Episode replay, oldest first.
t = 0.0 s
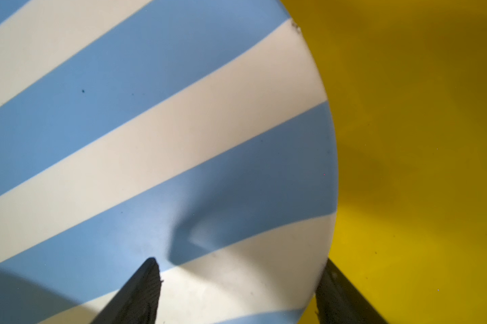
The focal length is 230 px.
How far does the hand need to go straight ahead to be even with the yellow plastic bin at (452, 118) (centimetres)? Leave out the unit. 4.2
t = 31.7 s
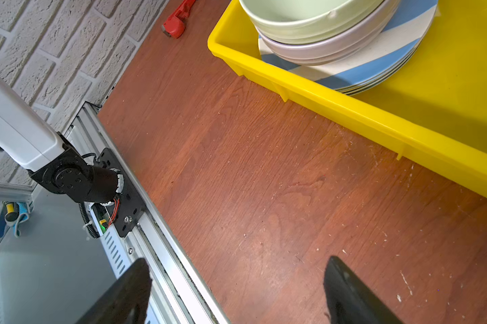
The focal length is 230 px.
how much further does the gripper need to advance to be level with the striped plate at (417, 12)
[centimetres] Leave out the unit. 20.5
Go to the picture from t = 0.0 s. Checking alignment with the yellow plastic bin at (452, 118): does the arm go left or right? right
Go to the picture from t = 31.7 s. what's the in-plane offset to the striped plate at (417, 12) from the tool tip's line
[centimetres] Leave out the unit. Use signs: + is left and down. (-19.2, -9.2)
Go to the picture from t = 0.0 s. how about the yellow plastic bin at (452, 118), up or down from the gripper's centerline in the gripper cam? up
